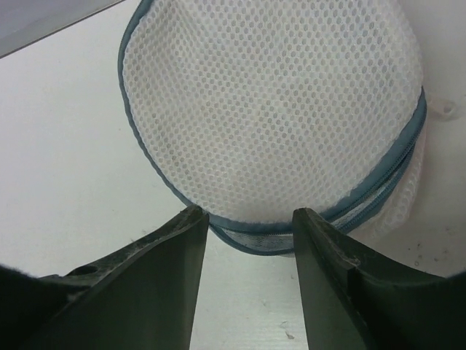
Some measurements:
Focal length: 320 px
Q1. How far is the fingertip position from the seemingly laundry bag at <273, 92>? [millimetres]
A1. approximately 63 millimetres

